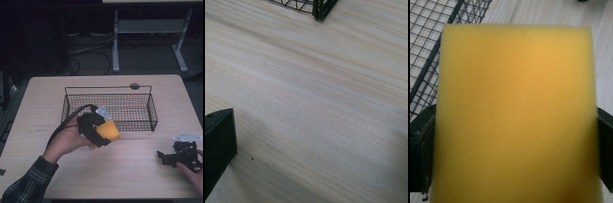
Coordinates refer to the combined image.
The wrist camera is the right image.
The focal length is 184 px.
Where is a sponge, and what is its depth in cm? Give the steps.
Location: (514, 114)
Edge pixels: (436, 113), (596, 113)
Size in pixels = 596 − 436 = 160 px
Real size ≈ 6.6 cm
Depth = focal length × real size ÷ size in pixels = 184 × 6.6 ÷ 160 = 7.6 cm
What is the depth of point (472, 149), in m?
0.07
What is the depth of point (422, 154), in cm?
6.6
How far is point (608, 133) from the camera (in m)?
0.07
